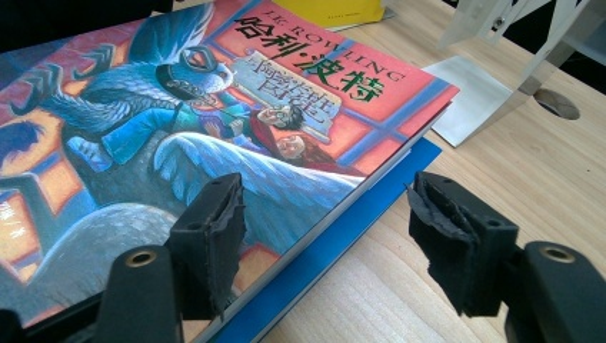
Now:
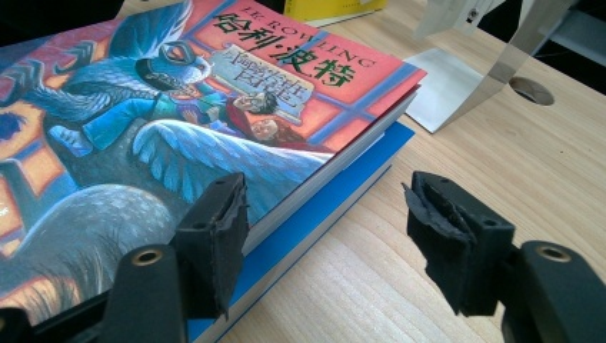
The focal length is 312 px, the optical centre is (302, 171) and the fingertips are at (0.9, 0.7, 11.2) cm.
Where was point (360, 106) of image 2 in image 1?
[391, 124]
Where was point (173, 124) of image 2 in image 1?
[195, 137]
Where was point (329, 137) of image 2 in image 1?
[359, 159]
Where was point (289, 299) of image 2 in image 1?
[309, 323]
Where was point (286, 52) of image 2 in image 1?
[311, 61]
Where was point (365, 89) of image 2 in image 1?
[395, 105]
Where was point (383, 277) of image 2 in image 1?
[406, 302]
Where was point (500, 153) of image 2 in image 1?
[525, 170]
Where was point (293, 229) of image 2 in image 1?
[317, 253]
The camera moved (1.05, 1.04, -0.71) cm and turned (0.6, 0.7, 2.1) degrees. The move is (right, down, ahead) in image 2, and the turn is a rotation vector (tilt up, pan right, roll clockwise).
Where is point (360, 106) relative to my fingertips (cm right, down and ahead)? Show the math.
In image 1: (391, 124)
Lens distortion: small
Corrected for the turn = (391, 124) rotated by (-0.6, -0.7, -2.1) degrees = (385, 124)
Disparity in x = 385 - 360 = 25 px
Pixels from centre = 385 - 302 = 83 px
Depth = (focal length * move right - pixels from centre * move ahead) / disparity = (312 * 1.05 - 83 * (-0.71)) / 25 = (327.6 - (-58.93)) / 25 = 386.53 / 25 = 15.5 cm
Right of the camera = (x - centre x) * depth / focal length = (360 - 302) * 15.5 / 312 = 2.9 cm
Down from the camera = (y - centre y) * depth / focal length = (106 - 171) * 15.5 / 312 = -3.2 cm
Offset = (right, down, depth) - fingertips = (2.9, -3.2, 15.5) - (0.9, 0.7, 11.2) = (2.0, -3.9, 4.3) cm
Between the fingers? no
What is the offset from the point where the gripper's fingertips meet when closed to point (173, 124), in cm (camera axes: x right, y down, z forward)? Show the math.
In image 1: (195, 137)
Lens distortion: small
Corrected for the turn = (195, 137) rotated by (-0.6, -0.7, -2.1) degrees = (190, 144)
Disparity in y = 144 - 124 = 20 px
Pixels from centre = 144 - 171 = -27 px
Depth = (focal length * move down - pixels from centre * move ahead) / disparity = (312 * 1.04 - (-27) * (-0.71)) / 20 = (324.48 - 19.17) / 20 = 305.31 / 20 = 15.3 cm
Right of the camera = (x - centre x) * depth / focal length = (173 - 302) * 15.3 / 312 = -6.3 cm
Down from the camera = (y - centre y) * depth / focal length = (124 - 171) * 15.3 / 312 = -2.3 cm
Offset = (right, down, depth) - fingertips = (-6.3, -2.3, 15.3) - (0.9, 0.7, 11.2) = (-7.2, -3.0, 4.1) cm
Between the fingers? no
